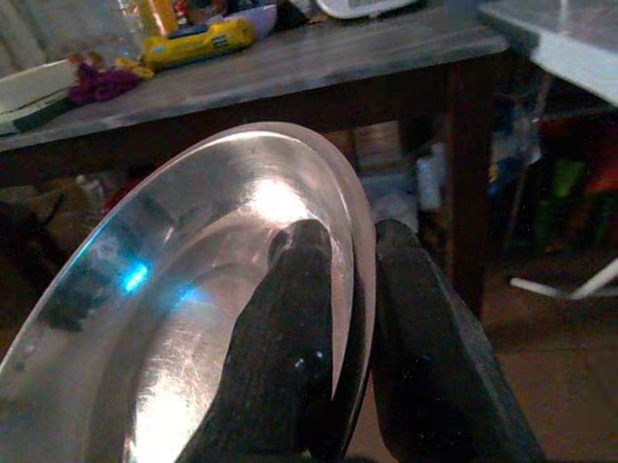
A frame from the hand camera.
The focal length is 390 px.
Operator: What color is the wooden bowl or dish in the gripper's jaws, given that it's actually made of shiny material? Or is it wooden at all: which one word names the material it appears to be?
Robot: Metal
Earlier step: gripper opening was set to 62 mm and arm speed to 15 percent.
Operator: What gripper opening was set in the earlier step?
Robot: 62 mm
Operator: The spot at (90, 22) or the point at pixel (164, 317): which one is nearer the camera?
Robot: point at pixel (164, 317)
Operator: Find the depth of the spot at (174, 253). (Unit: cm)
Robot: 18.2
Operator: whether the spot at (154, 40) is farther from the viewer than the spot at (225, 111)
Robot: Yep
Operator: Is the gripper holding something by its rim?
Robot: Yes, it is.
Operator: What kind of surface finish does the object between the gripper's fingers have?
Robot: Shiny and reflective
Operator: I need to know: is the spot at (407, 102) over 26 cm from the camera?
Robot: Yep
